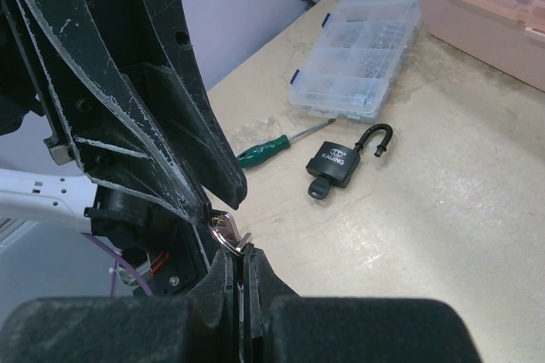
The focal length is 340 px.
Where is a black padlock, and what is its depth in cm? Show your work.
Location: (333, 164)
Edges: (308, 188), (380, 124)
Apparent span = √((380 − 308)² + (188 − 124)²) = 96 px
Actual span ≈ 12.8 cm
Distance = focal length × actual span / apparent span = 340 × 12.8 / 96 = 45.3 cm
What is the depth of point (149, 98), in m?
0.170
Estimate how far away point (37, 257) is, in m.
0.704
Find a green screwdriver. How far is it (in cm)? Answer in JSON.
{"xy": [258, 154], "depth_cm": 51.0}
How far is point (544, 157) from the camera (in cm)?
34.5
